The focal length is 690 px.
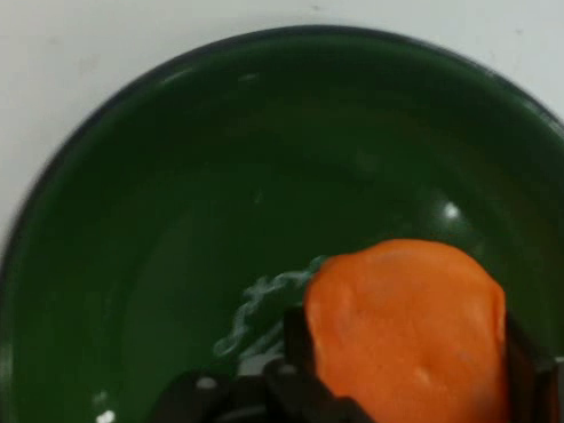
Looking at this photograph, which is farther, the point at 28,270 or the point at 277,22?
the point at 277,22

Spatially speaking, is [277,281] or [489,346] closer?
[489,346]

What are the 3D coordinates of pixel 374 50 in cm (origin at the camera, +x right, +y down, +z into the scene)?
(3.3, -5.8, 24.9)

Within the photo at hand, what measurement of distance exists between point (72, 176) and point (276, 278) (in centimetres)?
8.1

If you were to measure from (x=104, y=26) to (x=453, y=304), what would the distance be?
184 mm

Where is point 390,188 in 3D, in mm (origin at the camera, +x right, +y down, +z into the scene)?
(41, -9, 262)

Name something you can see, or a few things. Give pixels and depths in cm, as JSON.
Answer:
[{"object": "orange fruit", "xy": [408, 337], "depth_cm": 16.5}]

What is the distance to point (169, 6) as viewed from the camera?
280 mm

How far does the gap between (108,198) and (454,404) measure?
14.0cm

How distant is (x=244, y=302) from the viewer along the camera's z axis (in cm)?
25.5

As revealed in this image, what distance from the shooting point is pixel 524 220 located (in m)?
0.258

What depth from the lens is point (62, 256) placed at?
23.6 cm

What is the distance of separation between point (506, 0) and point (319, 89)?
0.088 m

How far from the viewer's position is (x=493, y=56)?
275mm

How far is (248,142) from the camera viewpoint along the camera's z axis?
0.259 metres

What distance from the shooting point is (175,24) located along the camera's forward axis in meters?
0.278

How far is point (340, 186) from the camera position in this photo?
0.859ft

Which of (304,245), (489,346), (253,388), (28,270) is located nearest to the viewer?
(253,388)
